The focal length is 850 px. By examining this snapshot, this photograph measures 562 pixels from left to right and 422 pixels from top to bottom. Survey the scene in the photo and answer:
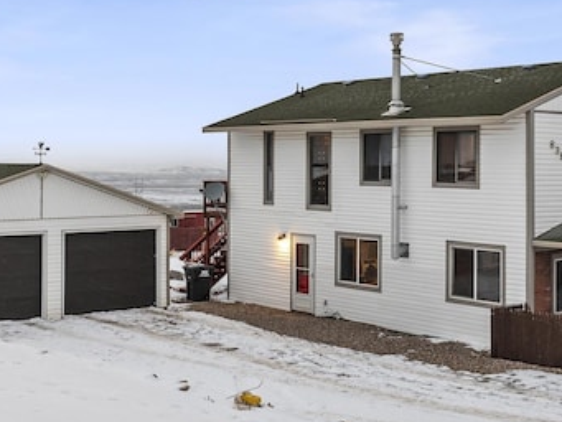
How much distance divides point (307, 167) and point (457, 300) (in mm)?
6405

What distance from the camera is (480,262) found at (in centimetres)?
2089

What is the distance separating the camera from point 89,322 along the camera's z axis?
22766mm

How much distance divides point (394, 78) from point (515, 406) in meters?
11.0

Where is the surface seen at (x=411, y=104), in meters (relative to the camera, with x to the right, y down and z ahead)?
(3.58, -2.92, 23.42)

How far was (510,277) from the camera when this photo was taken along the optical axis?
791 inches

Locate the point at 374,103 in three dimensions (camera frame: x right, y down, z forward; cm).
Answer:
(274, -314, 2486)

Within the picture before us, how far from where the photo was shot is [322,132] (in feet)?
81.3

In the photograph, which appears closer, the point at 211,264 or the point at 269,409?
the point at 269,409

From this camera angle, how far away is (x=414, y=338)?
70.0ft

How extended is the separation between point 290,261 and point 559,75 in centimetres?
935

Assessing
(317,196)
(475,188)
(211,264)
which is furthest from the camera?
(211,264)

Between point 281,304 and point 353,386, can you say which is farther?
point 281,304

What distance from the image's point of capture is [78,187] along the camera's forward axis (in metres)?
24.0

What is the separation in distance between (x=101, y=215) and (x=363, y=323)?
8.01m

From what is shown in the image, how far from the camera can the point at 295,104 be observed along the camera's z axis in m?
27.8

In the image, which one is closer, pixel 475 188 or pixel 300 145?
pixel 475 188

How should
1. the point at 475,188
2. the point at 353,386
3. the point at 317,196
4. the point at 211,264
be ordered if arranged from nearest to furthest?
the point at 353,386, the point at 475,188, the point at 317,196, the point at 211,264

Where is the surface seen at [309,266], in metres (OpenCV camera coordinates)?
(0.83, 1.63, 25.23)

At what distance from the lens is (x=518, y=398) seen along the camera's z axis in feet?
49.9

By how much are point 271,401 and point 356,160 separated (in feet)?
36.4

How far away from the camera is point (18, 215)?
22914 mm

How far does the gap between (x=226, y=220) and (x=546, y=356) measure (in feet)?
41.7
